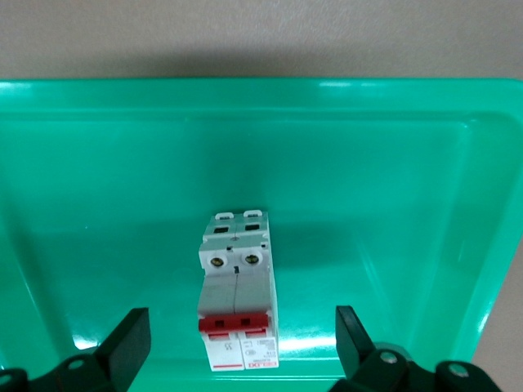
Q: Set the gripper width for the breaker: how wide is it, in centimetres? Roughly is fine. Spell it out.
A: Four centimetres
Q: depth from camera for the green tray
In centimetres, please. Roughly is fine. Spell it out.
A: Eighteen centimetres
Q: Length of the breaker, in centimetres? Roughly is fine. Spell it out.
A: Nine centimetres
